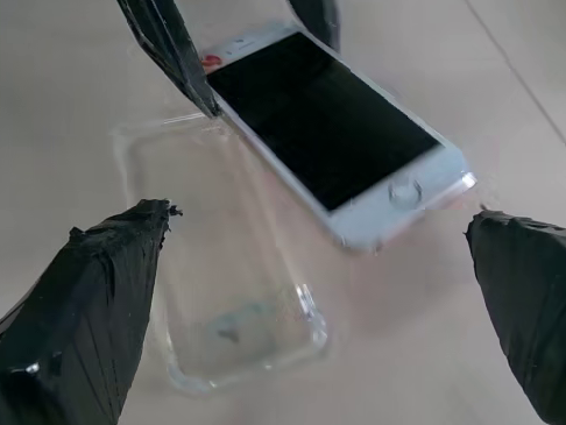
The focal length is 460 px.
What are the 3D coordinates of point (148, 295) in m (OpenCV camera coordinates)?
(-0.028, 0.017, 0.094)

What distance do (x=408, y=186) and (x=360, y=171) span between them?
0.057ft

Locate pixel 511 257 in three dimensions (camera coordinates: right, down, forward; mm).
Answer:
(42, 8, 85)

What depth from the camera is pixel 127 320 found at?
0.08 m

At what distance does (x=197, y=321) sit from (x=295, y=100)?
3.86 inches

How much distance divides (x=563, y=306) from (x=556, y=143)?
23.1 cm

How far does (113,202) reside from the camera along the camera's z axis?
205mm

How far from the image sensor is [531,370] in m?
0.08

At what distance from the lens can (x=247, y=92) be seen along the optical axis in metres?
0.19

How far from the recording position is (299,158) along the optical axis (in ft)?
0.56

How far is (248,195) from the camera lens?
0.715ft

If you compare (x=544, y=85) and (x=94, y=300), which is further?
(x=544, y=85)

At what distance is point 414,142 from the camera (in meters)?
0.17

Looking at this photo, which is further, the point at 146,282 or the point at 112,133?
the point at 112,133

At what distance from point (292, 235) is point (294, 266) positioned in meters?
0.01

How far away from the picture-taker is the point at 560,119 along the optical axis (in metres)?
0.27

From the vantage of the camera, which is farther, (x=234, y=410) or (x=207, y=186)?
(x=207, y=186)
